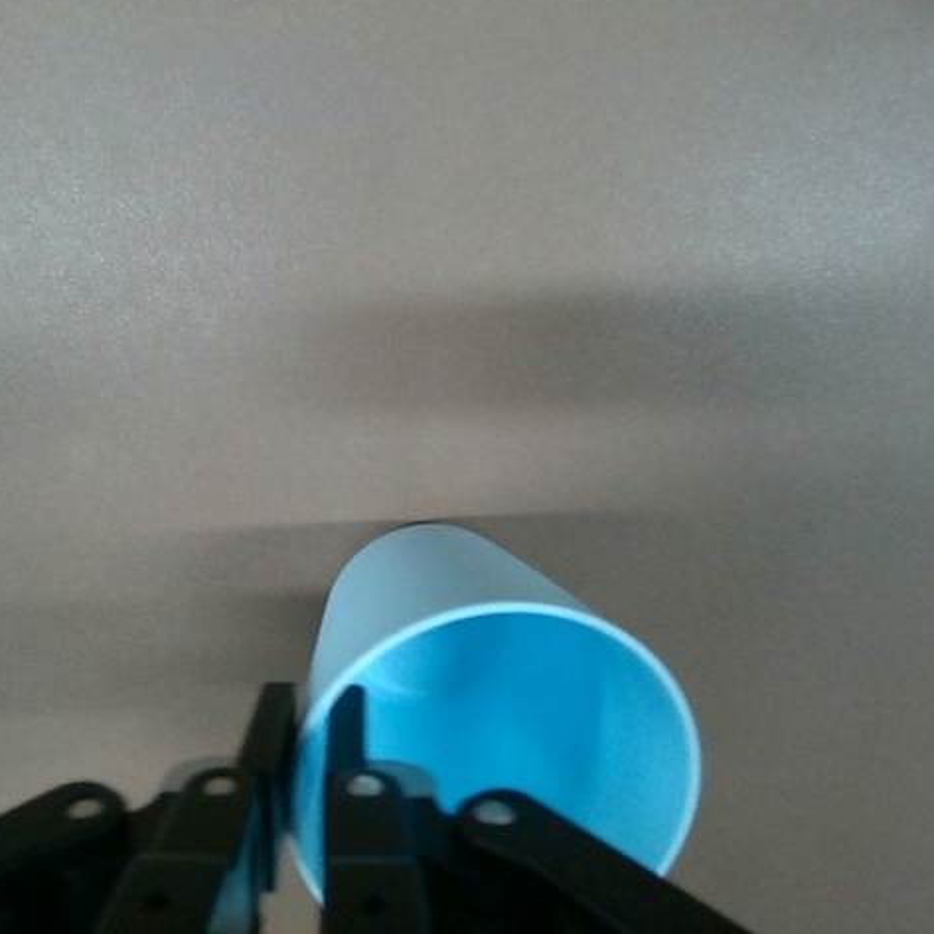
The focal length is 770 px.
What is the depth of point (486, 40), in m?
0.188
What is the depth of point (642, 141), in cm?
19.3
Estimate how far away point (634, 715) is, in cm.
16.1
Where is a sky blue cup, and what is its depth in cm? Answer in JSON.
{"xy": [500, 686], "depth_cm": 21.4}
